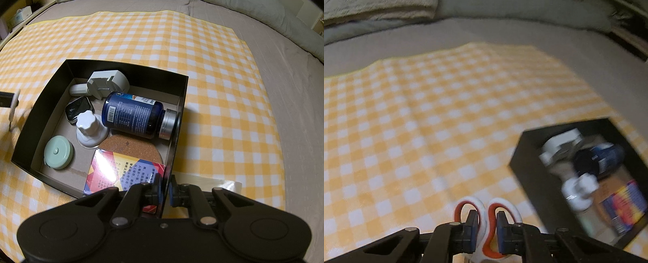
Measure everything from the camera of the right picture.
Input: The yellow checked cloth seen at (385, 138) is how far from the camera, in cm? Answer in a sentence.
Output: The yellow checked cloth seen at (385, 138) has a depth from the camera of 30.1 cm.
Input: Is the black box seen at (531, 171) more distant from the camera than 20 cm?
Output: yes
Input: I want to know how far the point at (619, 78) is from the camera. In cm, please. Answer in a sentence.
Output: The z-distance from the camera to the point at (619, 78) is 73.6 cm.
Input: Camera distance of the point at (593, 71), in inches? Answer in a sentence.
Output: The z-distance from the camera to the point at (593, 71) is 27.3 in.
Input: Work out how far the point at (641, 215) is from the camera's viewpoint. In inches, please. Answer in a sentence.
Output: The estimated depth of the point at (641, 215) from the camera is 9.2 in.
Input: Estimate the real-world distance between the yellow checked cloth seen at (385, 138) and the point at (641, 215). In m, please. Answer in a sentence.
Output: The distance from the yellow checked cloth seen at (385, 138) to the point at (641, 215) is 0.442 m.
